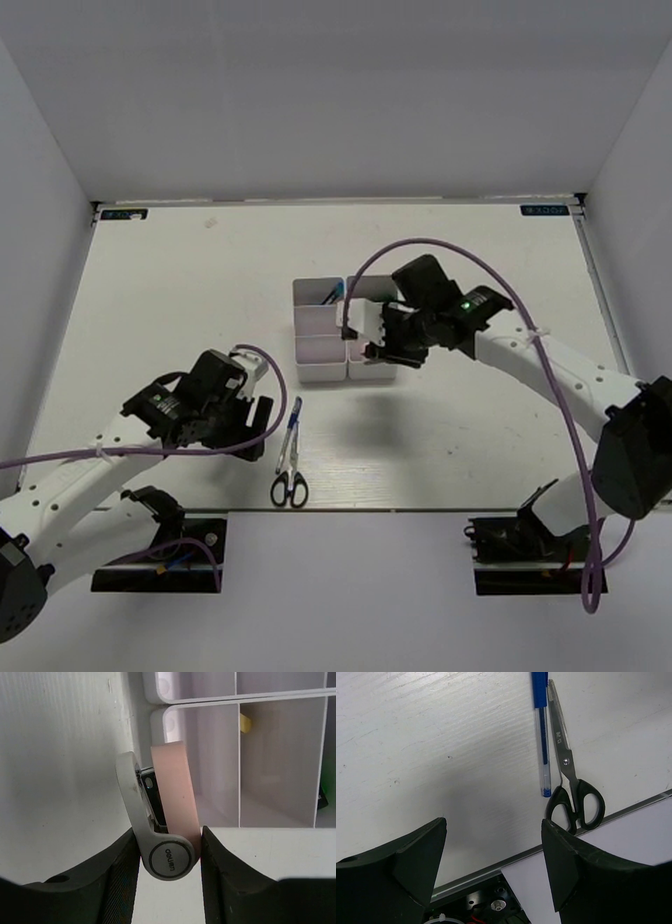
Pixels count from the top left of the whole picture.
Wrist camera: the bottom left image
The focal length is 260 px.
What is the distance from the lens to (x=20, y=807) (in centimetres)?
24.8

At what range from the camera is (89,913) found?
0.205 ft

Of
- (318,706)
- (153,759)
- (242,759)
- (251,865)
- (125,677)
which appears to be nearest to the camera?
(153,759)

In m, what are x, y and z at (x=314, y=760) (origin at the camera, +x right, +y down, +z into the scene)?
(0.102, -0.026, 0.177)

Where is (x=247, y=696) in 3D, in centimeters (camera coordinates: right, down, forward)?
(5.1, -6.5, 16.7)

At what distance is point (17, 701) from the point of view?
0.223 m

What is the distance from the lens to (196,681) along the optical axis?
0.764 ft

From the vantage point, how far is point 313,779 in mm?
180

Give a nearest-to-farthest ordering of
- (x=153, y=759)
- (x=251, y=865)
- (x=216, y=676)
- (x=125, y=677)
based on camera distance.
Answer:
(x=153, y=759), (x=216, y=676), (x=125, y=677), (x=251, y=865)

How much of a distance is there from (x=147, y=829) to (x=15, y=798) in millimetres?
177

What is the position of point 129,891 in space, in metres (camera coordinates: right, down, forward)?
(-0.016, 0.039, 0.109)

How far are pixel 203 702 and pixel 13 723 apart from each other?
0.531 ft

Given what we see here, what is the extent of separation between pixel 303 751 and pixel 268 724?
0.148 feet

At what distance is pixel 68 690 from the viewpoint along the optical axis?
0.228 meters

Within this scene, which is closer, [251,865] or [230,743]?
[230,743]

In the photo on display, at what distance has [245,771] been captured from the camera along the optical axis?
10.80 inches

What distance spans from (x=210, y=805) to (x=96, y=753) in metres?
0.116

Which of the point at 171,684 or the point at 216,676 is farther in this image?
the point at 171,684

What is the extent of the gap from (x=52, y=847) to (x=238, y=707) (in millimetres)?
216

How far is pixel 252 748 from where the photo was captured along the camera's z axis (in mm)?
254

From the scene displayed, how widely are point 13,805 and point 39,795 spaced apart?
0.078ft

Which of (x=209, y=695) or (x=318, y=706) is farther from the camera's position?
(x=209, y=695)

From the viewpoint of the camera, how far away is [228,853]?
0.330 ft
